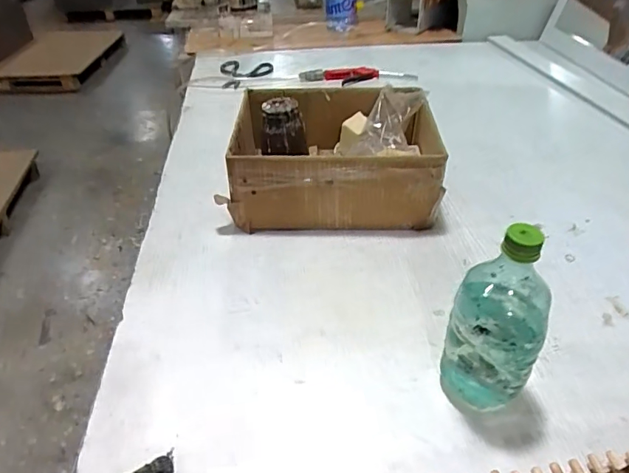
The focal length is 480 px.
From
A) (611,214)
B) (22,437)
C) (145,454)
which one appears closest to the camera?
(145,454)

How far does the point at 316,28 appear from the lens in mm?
1591

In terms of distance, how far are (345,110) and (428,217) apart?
11.32 inches

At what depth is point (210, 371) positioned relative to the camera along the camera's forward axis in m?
0.548

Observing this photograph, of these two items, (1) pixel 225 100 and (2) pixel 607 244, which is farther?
(1) pixel 225 100

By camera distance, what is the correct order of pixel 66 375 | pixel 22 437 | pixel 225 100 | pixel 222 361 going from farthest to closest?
1. pixel 66 375
2. pixel 22 437
3. pixel 225 100
4. pixel 222 361

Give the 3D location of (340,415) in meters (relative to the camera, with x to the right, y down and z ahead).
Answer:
(0.027, 0.188, 0.502)

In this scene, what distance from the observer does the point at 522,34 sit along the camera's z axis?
158.9 cm

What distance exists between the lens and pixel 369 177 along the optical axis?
0.697 metres

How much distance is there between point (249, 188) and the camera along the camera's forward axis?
70.9 cm

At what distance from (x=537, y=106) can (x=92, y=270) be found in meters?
1.732

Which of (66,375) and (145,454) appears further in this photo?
(66,375)

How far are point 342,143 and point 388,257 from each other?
0.297 meters

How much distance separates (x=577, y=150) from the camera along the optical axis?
0.963 metres

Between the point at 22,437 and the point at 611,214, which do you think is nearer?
the point at 611,214

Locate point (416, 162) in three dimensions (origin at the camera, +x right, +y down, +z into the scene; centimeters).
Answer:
(14.5, -10.4, 68.0)

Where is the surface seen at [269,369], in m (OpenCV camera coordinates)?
(-0.051, 0.152, 0.548)

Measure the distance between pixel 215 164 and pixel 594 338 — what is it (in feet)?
2.202

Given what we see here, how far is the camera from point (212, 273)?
0.679 metres

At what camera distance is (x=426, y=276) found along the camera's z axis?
67.0cm

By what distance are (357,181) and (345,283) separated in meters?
0.153

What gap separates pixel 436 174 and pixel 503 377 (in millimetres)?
316

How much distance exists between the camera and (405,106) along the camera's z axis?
0.832 m
